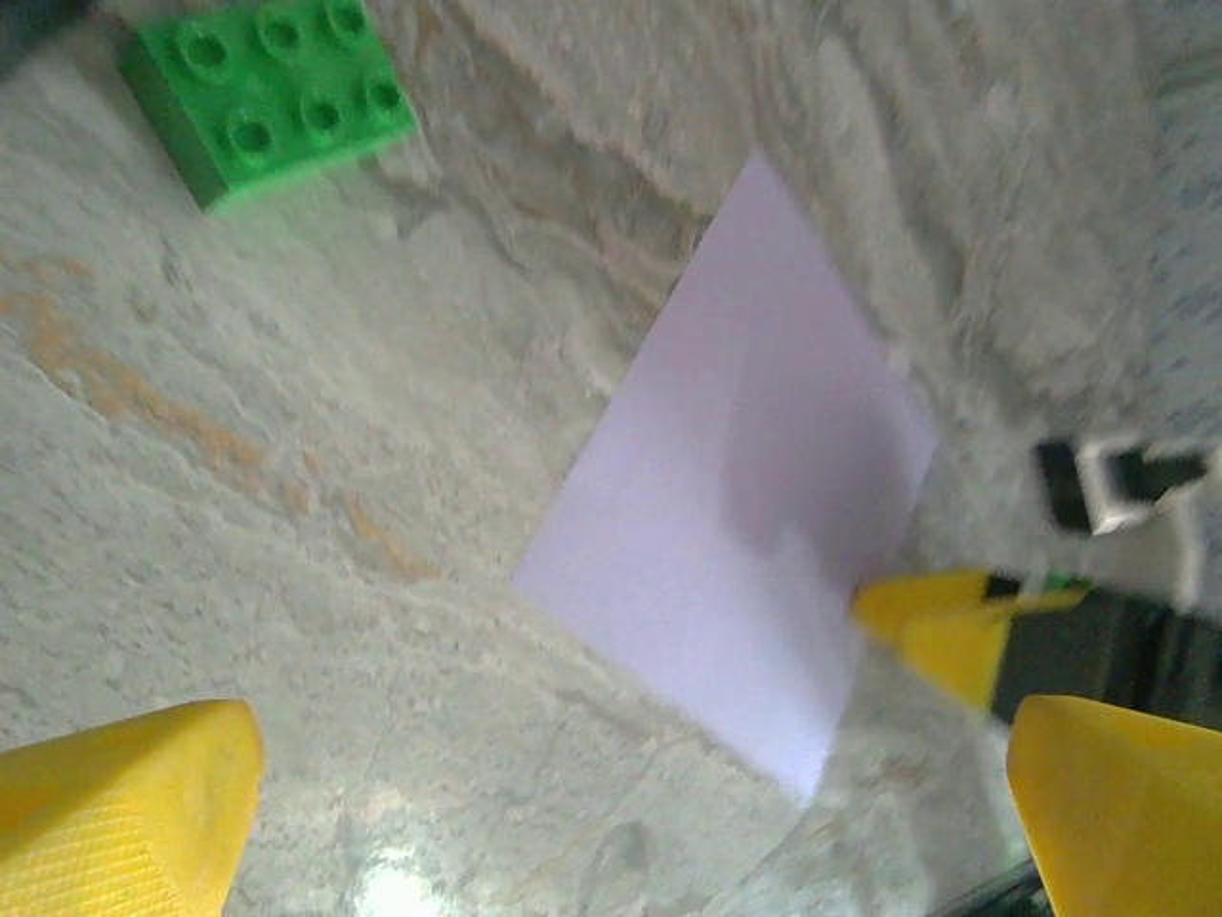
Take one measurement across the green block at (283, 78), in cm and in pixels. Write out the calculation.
Actual size ≈ 5.1 cm
Opposite edges: (153, 128), (379, 42)
Size in pixels = √((379 - 153)² + (128 - 42)²) = 242 px
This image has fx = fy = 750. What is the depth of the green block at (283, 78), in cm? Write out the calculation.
Depth = focal length × actual size / size in pixels = 750 × 5.1 / 242 = 15.8 cm
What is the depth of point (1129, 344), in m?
0.652
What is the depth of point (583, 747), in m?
0.237
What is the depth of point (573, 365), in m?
0.232
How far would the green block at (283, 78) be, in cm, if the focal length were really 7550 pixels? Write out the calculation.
Depth = focal length × actual size / size in pixels = 7550 × 5.1 / 242 = 159.1 cm
